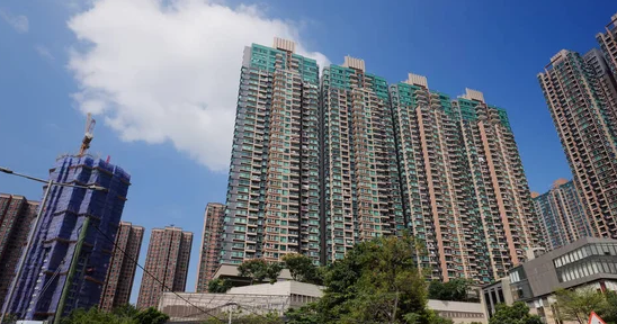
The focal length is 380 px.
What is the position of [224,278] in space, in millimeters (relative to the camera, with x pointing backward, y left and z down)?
(-75822, 16641, 23183)

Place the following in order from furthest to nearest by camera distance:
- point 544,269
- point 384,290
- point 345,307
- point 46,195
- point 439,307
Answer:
point 439,307 → point 544,269 → point 345,307 → point 384,290 → point 46,195

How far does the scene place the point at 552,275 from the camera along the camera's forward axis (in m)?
57.3

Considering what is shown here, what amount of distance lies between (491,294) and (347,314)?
1818 inches

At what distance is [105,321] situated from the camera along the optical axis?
44787 mm

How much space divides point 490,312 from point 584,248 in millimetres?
25898

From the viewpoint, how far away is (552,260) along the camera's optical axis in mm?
58088

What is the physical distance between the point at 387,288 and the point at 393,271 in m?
2.35

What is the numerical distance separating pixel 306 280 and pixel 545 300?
39.6m

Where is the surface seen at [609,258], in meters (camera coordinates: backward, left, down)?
(-51.36, -39.84, 12.80)

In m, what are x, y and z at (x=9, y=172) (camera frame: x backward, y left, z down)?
(-16.39, 12.96, 0.48)

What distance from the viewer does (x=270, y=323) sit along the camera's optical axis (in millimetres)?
45362

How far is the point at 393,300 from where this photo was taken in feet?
109

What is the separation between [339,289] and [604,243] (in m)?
37.0

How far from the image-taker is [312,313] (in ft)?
158

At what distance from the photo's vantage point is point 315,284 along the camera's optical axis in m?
75.2

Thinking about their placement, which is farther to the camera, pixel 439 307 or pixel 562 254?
pixel 439 307

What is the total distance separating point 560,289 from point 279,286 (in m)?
41.3

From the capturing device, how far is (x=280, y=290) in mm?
65424

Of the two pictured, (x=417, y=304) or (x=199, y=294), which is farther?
(x=199, y=294)

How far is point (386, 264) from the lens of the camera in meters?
36.2

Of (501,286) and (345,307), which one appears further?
(501,286)

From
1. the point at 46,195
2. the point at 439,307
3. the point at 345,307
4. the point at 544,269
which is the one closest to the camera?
the point at 46,195
